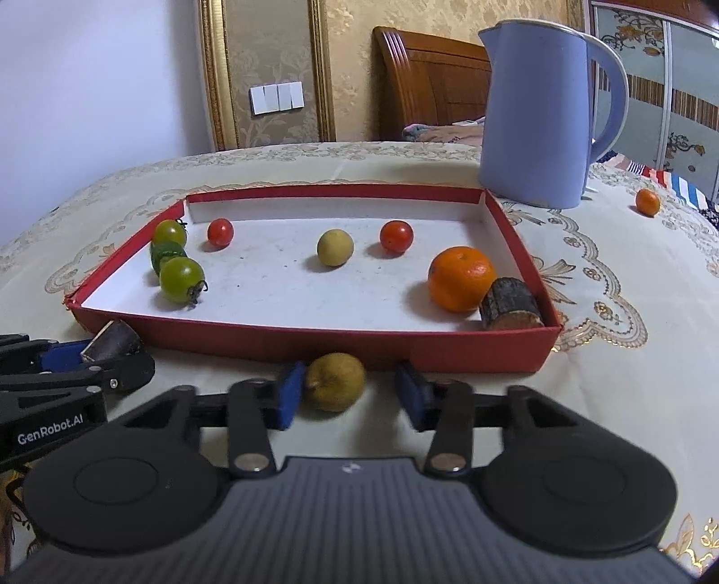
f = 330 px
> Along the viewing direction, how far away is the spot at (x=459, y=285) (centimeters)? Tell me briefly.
The spot at (x=459, y=285) has a depth from the camera of 18.8 cm.
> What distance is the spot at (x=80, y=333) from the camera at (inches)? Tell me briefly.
The camera is separated from the spot at (x=80, y=333) by 8.0 in.
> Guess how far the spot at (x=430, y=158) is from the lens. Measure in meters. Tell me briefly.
The spot at (x=430, y=158) has a depth from the camera of 0.509 m.
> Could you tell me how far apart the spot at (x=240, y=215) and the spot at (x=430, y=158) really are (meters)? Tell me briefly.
From the spot at (x=240, y=215) to the spot at (x=430, y=158) it is 0.331 m.
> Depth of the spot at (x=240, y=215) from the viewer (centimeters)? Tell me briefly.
Along the camera's viewing axis, the spot at (x=240, y=215) is 33.2 cm out.
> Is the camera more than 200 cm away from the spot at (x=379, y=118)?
No.
